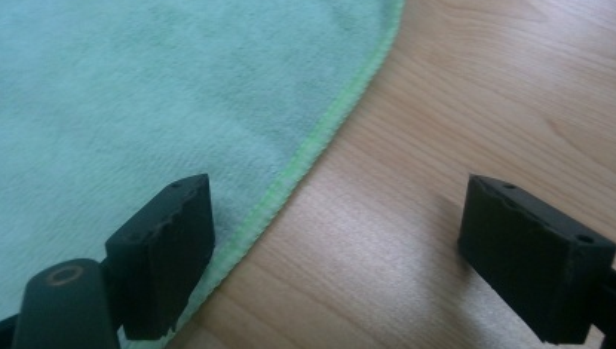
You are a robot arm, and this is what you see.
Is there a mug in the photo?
No, there is no mug in the photo.
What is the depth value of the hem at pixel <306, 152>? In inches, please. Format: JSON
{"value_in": 4.5}
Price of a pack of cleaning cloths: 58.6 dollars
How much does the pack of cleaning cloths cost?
The pack of cleaning cloths costs 58.6 dollars.
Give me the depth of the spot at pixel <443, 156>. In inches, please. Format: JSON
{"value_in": 4.5}
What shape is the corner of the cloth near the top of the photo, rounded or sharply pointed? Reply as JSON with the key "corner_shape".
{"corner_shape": "rounded"}
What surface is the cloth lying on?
The cloth is lying on a surface with a light brown wood grain.
